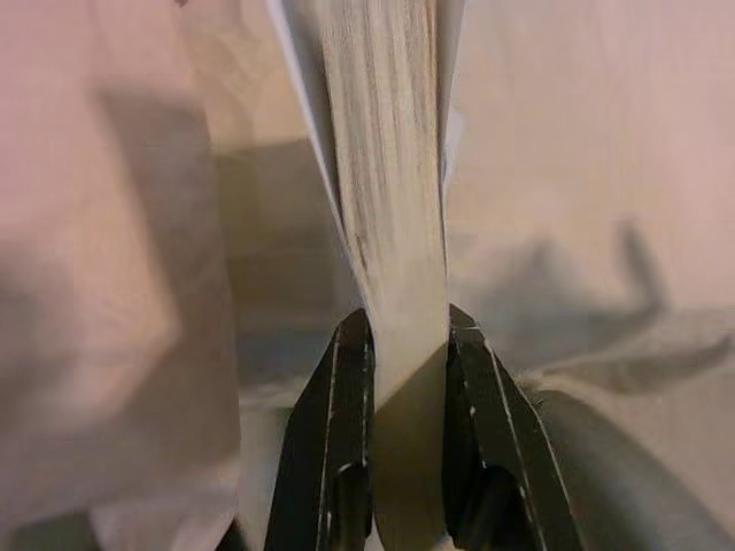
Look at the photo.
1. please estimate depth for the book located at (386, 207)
The range from the camera to the book located at (386, 207) is 79 millimetres.
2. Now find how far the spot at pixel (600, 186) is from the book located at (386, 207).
The actual distance between the book located at (386, 207) and the spot at pixel (600, 186) is close to 289 millimetres.
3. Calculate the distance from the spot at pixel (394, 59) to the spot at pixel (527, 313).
From the spot at pixel (394, 59) to the spot at pixel (527, 313) it is 233 millimetres.
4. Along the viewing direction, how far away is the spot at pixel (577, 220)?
The camera is separated from the spot at pixel (577, 220) by 306 millimetres.
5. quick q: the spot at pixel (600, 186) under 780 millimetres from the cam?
yes
